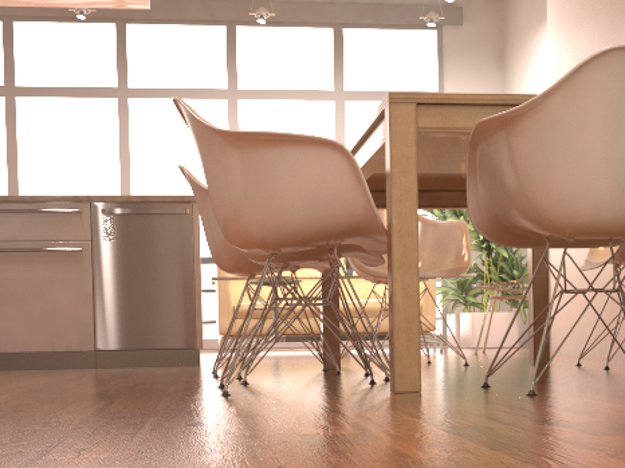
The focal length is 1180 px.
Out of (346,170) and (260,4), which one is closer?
(346,170)

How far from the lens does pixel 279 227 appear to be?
3358 millimetres

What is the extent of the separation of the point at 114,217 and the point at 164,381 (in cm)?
211

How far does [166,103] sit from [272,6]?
137cm

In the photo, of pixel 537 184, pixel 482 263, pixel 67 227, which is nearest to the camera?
pixel 537 184

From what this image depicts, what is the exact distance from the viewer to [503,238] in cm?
345

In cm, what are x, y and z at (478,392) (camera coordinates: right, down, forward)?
(45, 42, 315)

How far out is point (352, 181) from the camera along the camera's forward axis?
3.31 m

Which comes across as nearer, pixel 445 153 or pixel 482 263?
pixel 445 153

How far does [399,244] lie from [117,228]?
10.9ft

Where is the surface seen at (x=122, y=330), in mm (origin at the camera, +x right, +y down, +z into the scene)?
(-989, 509, 6250)

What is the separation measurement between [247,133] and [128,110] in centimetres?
841

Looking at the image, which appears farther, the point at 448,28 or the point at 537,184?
the point at 448,28

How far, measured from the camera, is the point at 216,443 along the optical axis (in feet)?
6.04

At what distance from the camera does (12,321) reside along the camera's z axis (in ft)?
20.4

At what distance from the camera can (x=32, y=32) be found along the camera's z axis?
1147cm

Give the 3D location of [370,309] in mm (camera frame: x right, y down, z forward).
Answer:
(476, 613, 9657)

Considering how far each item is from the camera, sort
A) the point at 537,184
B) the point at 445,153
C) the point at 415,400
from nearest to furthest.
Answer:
the point at 415,400
the point at 537,184
the point at 445,153

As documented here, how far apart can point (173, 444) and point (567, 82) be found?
5.19ft

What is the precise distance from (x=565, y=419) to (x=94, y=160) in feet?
31.7

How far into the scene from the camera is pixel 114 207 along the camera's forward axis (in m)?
6.30

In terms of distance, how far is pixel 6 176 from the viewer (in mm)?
11337

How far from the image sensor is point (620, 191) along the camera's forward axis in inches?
118
